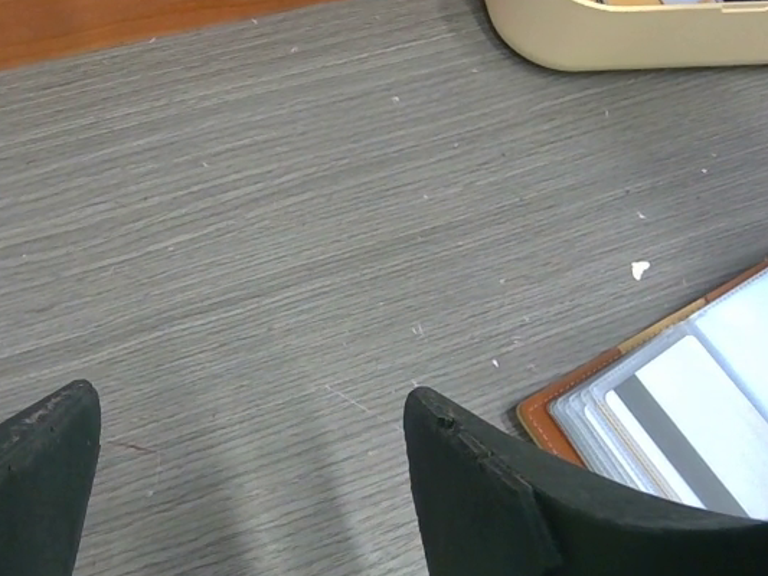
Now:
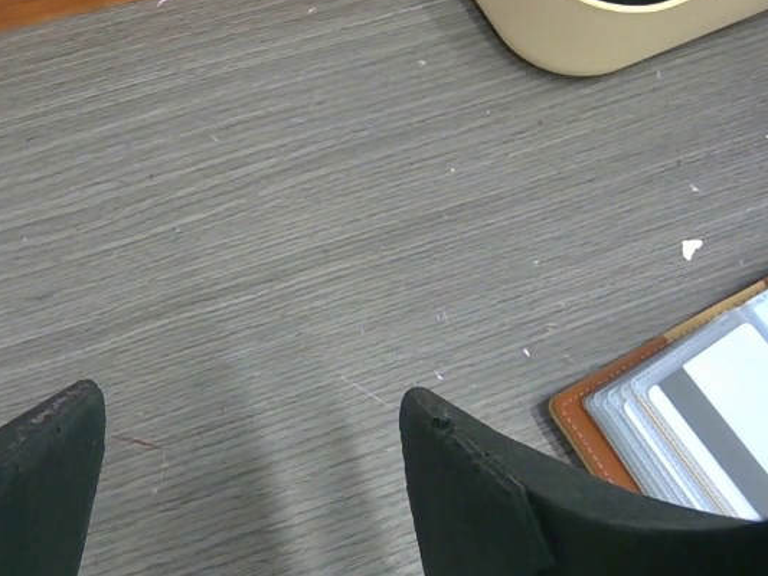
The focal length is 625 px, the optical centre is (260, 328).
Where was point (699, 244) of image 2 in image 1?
[647, 265]
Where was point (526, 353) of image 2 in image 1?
[495, 363]
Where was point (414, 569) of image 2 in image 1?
[395, 565]
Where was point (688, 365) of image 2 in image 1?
[639, 372]
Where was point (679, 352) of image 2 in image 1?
[631, 361]
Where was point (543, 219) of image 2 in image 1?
[508, 242]
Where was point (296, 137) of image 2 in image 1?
[280, 164]
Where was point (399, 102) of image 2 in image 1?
[376, 134]
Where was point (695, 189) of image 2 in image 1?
[642, 216]
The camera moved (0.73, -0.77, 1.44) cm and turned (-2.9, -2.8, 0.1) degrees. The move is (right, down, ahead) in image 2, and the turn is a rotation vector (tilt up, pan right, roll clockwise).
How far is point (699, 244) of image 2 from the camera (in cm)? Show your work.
Same point in image 1: (647, 265)
Lens distortion: small
Without the rotation = (647, 265) rotated by (2.9, 2.8, -0.1) degrees = (693, 230)
Parallax in y = 230 - 244 = -14 px
Pixels from centre = 230 - 328 = -98 px
Depth = (focal length * move down - pixels from centre * move ahead) / parallax = (625 * (-0.77) - (-98) * 1.44) / (-14) = (-481.25 - (-141.12)) / (-14) = -340.13 / (-14) = 24.3 cm
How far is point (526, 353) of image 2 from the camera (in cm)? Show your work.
Same point in image 1: (495, 363)
Lens distortion: small
Without the rotation = (495, 363) rotated by (2.9, 2.8, -0.1) degrees = (530, 331)
Parallax in y = 331 - 353 = -22 px
Pixels from centre = 331 - 328 = 3 px
Depth = (focal length * move down - pixels from centre * move ahead) / parallax = (625 * (-0.77) - 3 * 1.44) / (-22) = (-481.25 - 4.32) / (-22) = -485.57 / (-22) = 22.1 cm
